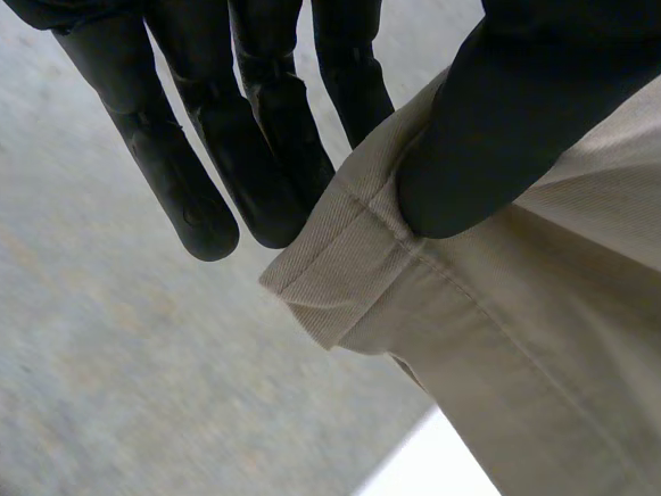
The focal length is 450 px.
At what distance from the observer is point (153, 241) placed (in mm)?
674

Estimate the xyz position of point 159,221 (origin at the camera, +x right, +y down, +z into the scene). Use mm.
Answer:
(-260, -41, 679)

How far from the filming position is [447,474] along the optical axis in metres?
0.549

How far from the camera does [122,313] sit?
652 mm

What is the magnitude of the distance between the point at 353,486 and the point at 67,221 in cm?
58.8

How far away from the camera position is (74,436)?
0.619m

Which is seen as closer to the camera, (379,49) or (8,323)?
(8,323)

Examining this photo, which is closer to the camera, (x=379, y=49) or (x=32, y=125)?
(x=32, y=125)

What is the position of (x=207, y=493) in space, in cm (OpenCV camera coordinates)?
(-17.9, 35.8, 64.3)

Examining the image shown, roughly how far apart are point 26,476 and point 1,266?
0.291 m

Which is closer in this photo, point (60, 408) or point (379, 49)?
point (60, 408)

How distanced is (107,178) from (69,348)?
256 mm

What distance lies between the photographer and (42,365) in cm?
62.3

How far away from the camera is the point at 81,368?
24.88 inches

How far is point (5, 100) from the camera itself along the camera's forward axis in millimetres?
658

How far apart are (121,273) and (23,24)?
1.345 ft

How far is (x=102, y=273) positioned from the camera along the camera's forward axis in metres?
0.654

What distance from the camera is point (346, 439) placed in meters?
0.691

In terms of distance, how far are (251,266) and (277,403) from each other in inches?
8.37

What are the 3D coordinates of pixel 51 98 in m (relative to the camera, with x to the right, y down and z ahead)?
(-0.422, -0.227, 0.671)

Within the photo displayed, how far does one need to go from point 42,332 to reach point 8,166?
0.814 ft
